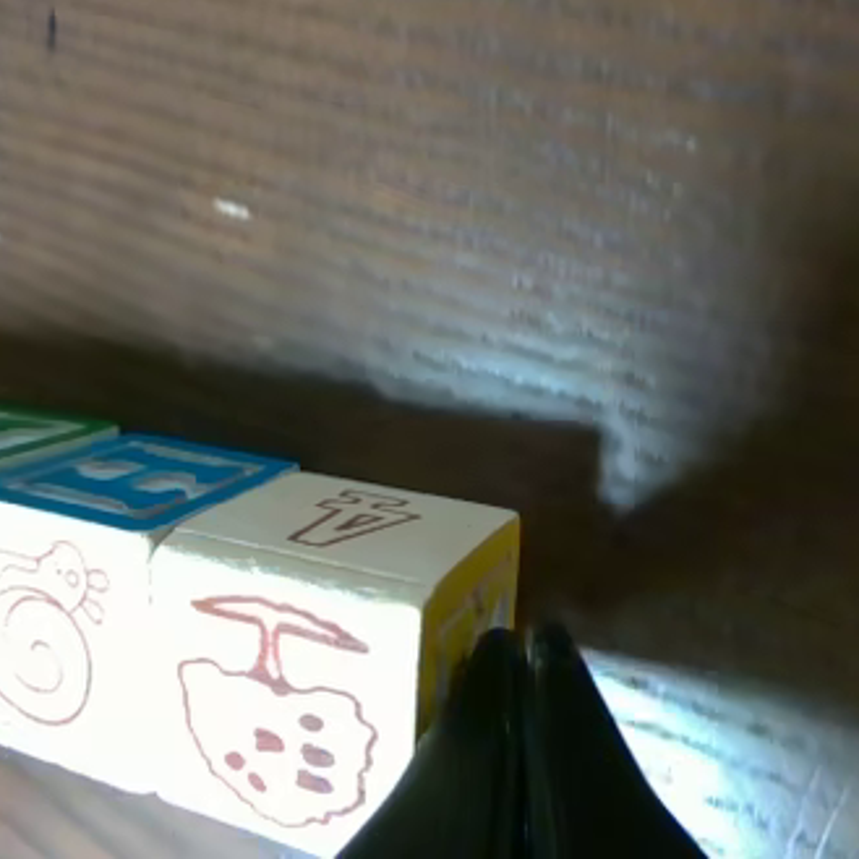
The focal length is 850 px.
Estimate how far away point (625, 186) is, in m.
0.092
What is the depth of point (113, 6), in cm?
11.1
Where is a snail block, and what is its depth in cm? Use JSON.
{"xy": [66, 520], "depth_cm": 8.9}
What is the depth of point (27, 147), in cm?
12.0
